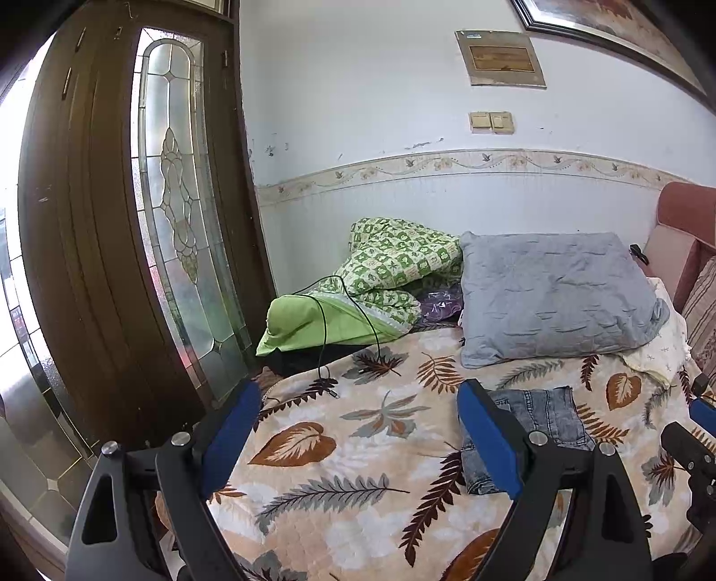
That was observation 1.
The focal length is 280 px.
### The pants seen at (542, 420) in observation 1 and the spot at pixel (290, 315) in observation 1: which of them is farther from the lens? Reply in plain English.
The spot at pixel (290, 315) in observation 1 is deeper.

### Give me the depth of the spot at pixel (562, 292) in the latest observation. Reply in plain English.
Close to 561 millimeters.

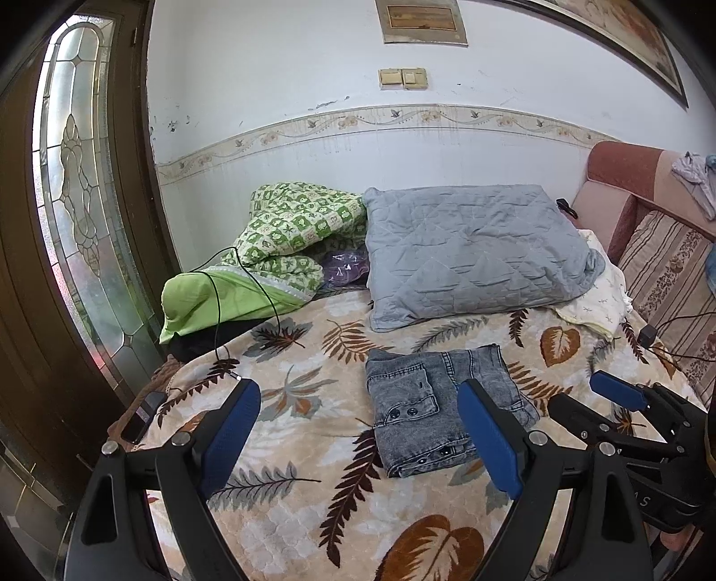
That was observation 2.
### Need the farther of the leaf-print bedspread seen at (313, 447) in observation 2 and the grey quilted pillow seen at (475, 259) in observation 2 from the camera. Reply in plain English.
Farther: the grey quilted pillow

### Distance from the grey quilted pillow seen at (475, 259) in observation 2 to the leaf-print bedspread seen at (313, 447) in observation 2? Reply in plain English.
Best guess: 511 millimeters.

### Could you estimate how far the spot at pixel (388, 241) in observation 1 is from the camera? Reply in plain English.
Somewhere near 858 millimeters.

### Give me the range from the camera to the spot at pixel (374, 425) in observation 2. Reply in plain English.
That's 367 millimeters.

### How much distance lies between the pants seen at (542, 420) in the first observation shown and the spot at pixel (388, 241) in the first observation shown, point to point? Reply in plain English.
Looks like 676 millimeters.

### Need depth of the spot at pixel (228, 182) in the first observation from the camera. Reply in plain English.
It's 975 millimeters away.

